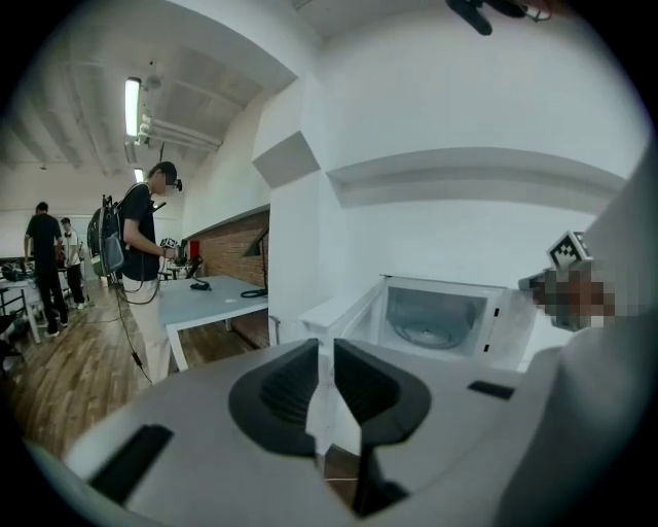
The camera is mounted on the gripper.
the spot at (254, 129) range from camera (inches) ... 45.4
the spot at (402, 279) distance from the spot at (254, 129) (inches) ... 71.3
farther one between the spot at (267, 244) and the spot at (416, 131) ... spot at (267, 244)
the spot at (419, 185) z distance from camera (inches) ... 23.6
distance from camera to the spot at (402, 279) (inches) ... 16.3
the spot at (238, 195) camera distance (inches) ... 49.5
